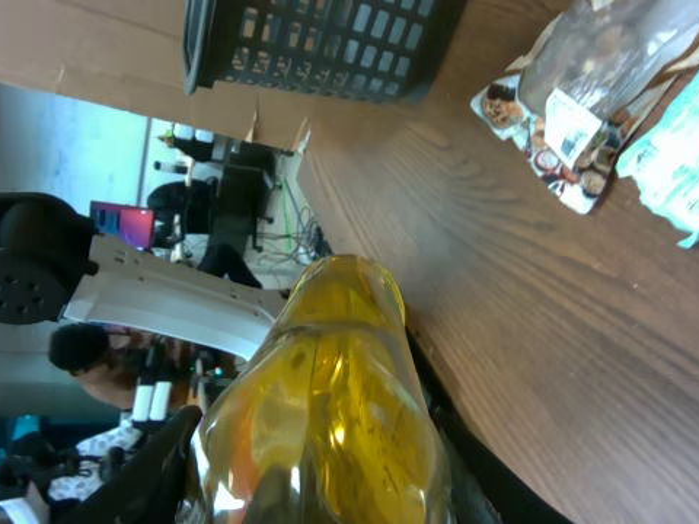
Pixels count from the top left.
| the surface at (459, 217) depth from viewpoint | 50.4 centimeters |
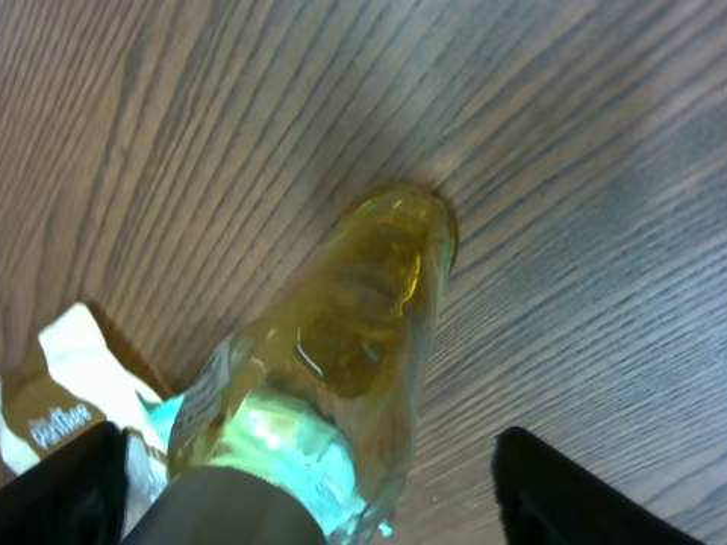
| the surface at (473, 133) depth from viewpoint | 17.9 centimeters |
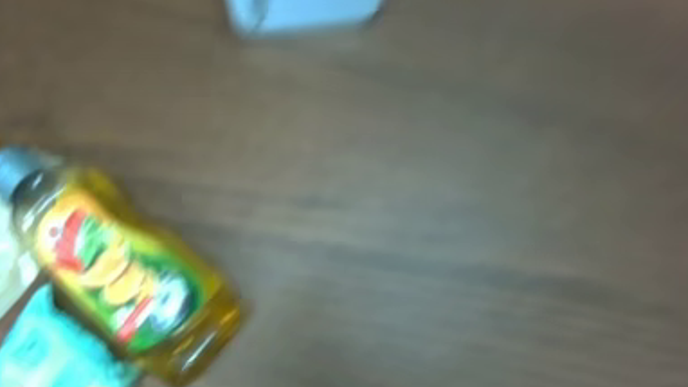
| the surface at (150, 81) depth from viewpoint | 35.5 centimeters |
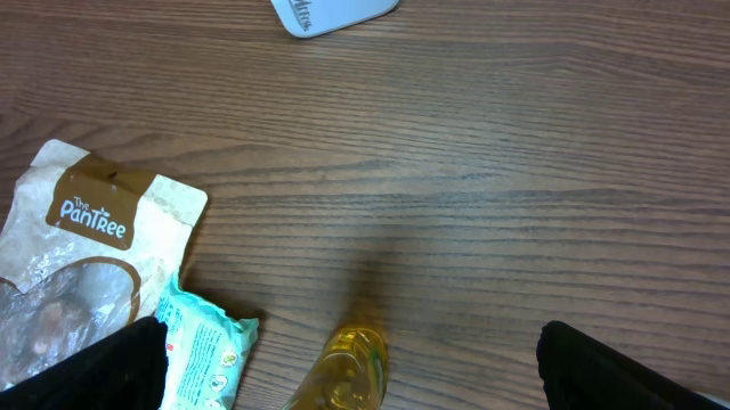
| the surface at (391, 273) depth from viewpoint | 26.4 centimeters |
